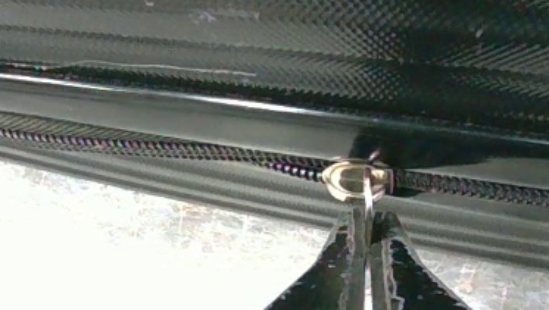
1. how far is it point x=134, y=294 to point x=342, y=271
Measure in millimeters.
169
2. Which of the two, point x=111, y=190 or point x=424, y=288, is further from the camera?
point x=111, y=190
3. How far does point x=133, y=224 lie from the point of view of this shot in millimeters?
269
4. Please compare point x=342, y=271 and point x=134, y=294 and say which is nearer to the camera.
point x=342, y=271
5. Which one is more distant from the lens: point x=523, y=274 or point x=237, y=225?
point x=237, y=225
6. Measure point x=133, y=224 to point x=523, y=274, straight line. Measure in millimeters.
155
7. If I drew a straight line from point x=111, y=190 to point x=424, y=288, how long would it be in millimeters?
206
